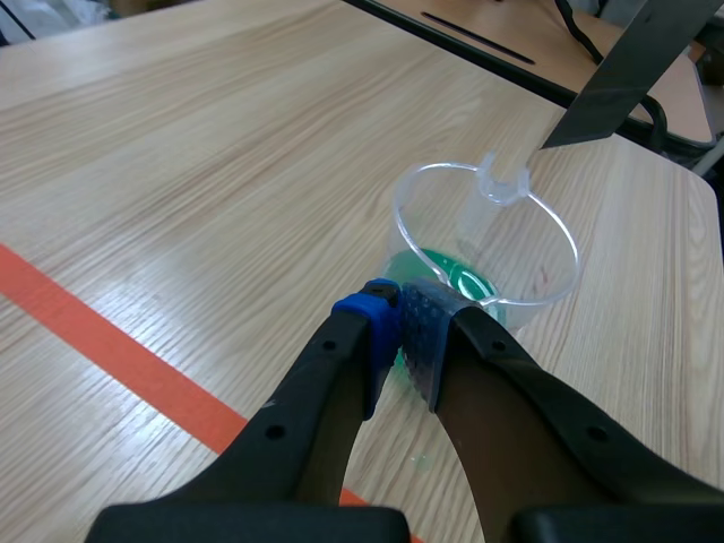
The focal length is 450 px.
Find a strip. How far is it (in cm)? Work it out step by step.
Location: (92, 334)
Opposite edges: (100, 366), (123, 333)
Size in pixels = sqrt((123 - 100)**2 + (366 - 333)**2) = 40 px
Real size ~ 1.9 cm
Depth = focal length * real size / size in pixels = 450 * 1.9 / 40 = 21.4 cm
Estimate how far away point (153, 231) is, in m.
0.266
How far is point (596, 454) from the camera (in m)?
0.061
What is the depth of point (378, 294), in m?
0.118
